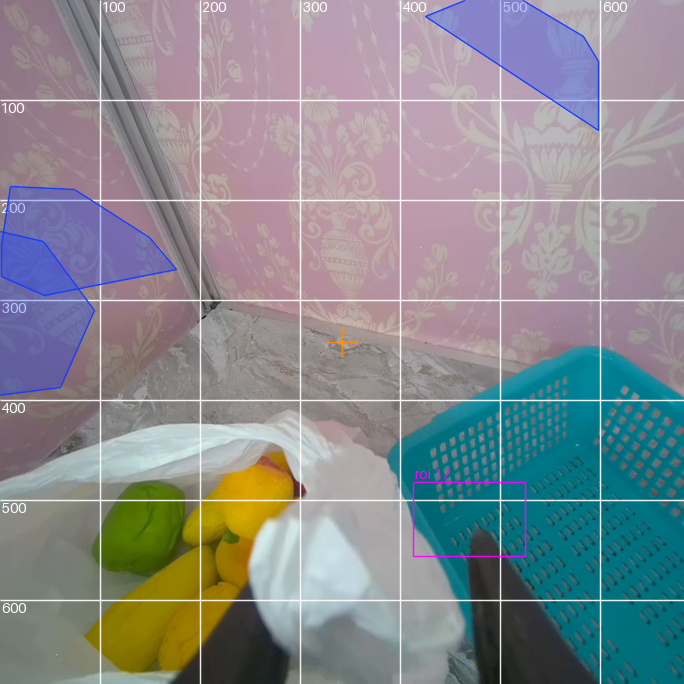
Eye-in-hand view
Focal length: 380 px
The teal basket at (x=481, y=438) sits 11.5 in from the gripper's fingertips.
